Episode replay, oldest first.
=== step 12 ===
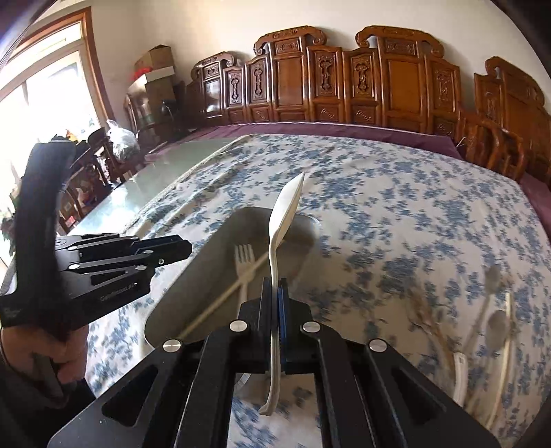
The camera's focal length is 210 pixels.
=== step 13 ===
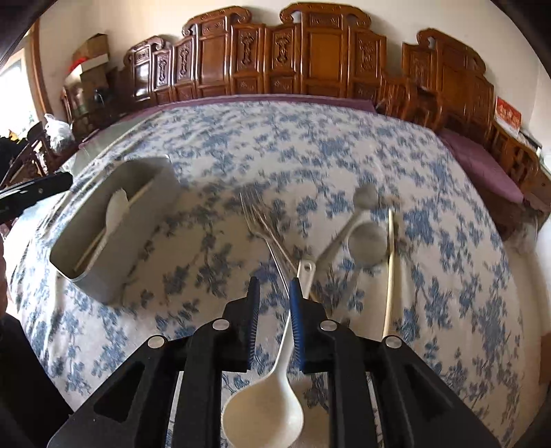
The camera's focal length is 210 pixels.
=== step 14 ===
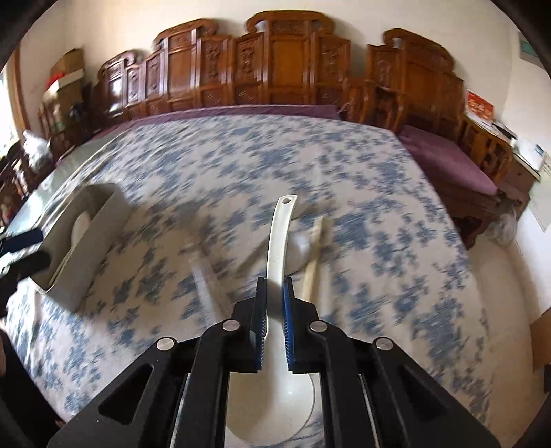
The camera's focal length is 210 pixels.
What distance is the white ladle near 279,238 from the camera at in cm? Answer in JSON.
{"answer_cm": 13}
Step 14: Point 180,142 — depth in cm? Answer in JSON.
{"answer_cm": 46}
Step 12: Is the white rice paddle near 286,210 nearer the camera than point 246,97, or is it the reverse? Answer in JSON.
{"answer": "white rice paddle near 286,210"}
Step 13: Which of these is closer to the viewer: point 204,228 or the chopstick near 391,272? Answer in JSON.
{"answer": "chopstick near 391,272"}
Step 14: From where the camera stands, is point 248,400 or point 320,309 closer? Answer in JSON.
{"answer": "point 248,400"}
